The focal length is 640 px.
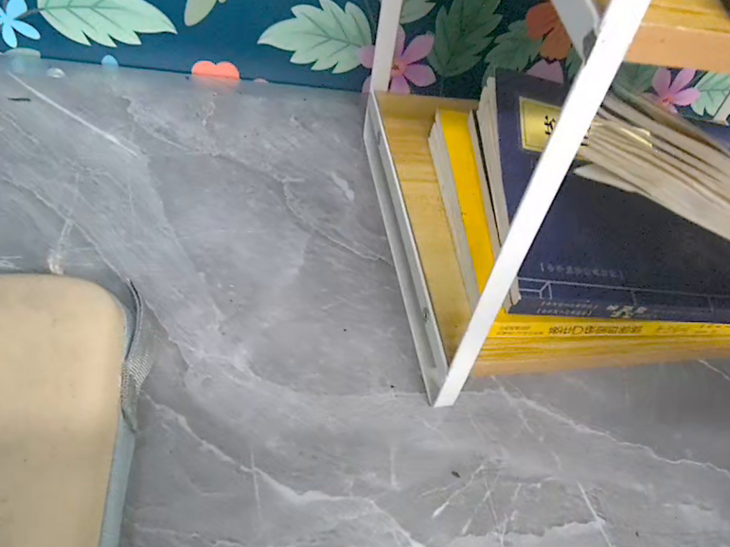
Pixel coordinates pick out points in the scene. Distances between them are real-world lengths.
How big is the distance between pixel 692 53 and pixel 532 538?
21.7 cm

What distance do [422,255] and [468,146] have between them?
0.073 m

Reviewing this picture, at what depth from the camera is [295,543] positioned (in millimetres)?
283

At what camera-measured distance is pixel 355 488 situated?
305 millimetres

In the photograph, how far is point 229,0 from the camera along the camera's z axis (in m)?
0.470

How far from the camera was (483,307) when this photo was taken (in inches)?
10.69

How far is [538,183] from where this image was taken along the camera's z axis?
0.729 ft

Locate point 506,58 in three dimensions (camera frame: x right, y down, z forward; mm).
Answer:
(114, -154, 526)

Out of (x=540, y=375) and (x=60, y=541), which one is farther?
(x=540, y=375)

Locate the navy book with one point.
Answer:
(693, 180)

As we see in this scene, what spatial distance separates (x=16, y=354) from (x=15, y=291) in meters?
0.030

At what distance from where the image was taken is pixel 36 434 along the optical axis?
0.253 meters

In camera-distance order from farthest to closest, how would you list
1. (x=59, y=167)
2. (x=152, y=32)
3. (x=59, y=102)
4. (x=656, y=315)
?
(x=152, y=32)
(x=59, y=102)
(x=59, y=167)
(x=656, y=315)

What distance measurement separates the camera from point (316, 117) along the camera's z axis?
1.541 ft

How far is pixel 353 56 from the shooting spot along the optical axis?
0.508 metres

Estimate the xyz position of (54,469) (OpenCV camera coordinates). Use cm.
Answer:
(-11.6, 7.1, 24.6)

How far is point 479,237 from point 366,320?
78 mm

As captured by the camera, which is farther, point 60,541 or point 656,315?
point 656,315
